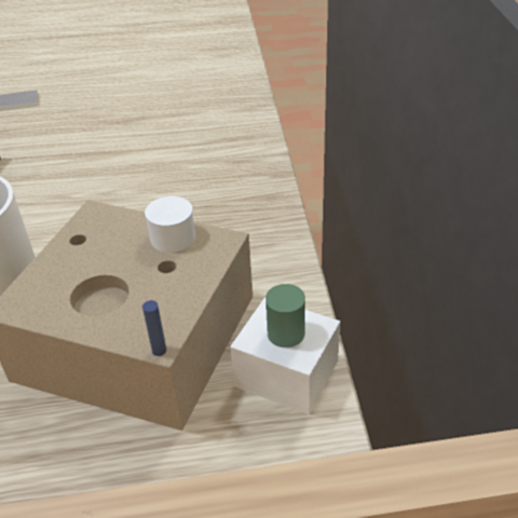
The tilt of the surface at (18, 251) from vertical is 0°.
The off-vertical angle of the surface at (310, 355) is 90°.
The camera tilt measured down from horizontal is 42°.
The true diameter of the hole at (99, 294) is 4.1 cm.
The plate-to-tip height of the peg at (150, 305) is 4.2 cm.
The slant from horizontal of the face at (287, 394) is 90°.
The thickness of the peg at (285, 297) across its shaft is 2.8 cm.
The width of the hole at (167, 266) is 1.4 cm.
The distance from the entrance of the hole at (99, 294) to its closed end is 1.2 cm.
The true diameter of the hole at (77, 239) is 1.3 cm.
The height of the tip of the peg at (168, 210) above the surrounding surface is 2.7 cm.
